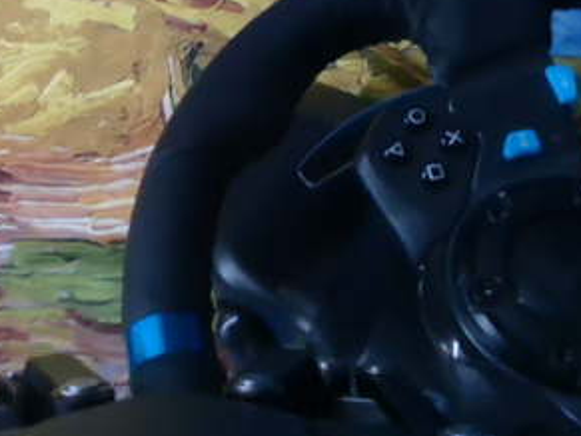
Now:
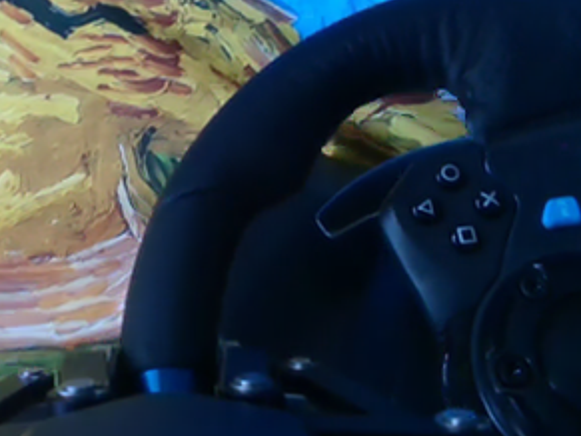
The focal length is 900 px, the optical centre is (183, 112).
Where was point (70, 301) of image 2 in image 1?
[109, 199]
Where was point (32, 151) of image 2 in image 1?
[88, 54]
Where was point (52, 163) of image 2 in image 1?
[105, 67]
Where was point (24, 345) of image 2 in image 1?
[63, 236]
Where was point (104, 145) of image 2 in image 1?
[155, 54]
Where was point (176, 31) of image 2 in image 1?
out of view
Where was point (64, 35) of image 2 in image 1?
out of view
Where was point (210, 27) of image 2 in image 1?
out of view
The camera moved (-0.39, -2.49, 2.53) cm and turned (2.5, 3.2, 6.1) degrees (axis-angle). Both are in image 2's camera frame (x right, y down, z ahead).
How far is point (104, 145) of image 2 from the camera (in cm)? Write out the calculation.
Same point in image 1: (155, 54)
Lens distortion: small
With the camera's turn undone = (155, 54) rotated by (-2.5, -3.2, -6.1) degrees = (101, 99)
Parallax in y = 99 - 145 = -46 px
Pixels from centre = 99 - 112 = -13 px
Depth = (focal length * move down - pixels from centre * move ahead) / parallax = (900 * (-2.49) - (-13) * 2.53) / (-46) = (-2241 - (-32.89)) / (-46) = -2208.11 / (-46) = 48.0 cm
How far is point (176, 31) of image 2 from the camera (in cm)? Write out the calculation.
Same point in image 1: out of view, so can't triangulate
Depth by eye ~ 44.0 cm
